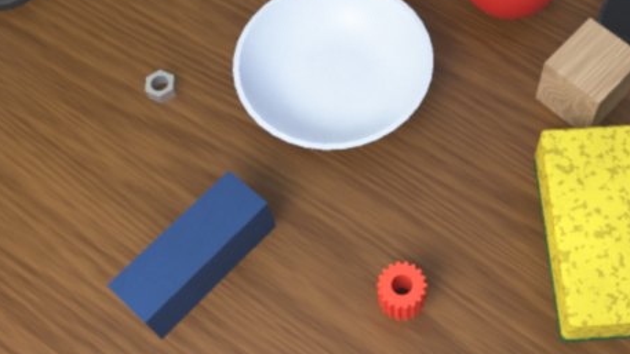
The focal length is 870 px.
[request] camera to the gear at <401, 281> distance pls
Use millimeters. Use a full sentence.
[reply] The camera sees the gear at <401, 281> at a depth of 452 millimeters.
[request] Please give distance of the sponge at <618, 234> from the spot at <57, 154>. Use millimeters. Use a full sentence.
[reply] The distance from the sponge at <618, 234> to the spot at <57, 154> is 315 millimeters.
[request] What's the depth of the sponge at <618, 234> in this frame in millimeters? Use a full sentence.
[reply] The sponge at <618, 234> is at a depth of 425 millimeters.
[request] How much distance separates the camera from the spot at <286, 238> in millimeters? Use a full sentence.
[reply] Looking through the camera, the spot at <286, 238> is about 481 millimeters away.
